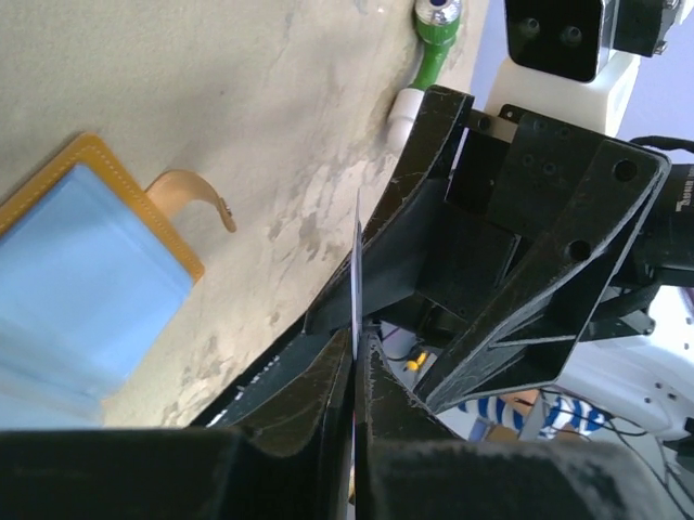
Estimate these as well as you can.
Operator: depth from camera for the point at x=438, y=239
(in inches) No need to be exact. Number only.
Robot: 9
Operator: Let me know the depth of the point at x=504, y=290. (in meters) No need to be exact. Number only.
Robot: 0.16
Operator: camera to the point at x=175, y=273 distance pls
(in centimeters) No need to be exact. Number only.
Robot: 24
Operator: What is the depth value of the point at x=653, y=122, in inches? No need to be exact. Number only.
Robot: 22
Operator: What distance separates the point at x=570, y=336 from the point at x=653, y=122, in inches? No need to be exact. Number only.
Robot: 21
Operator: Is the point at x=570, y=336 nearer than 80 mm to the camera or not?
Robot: No.
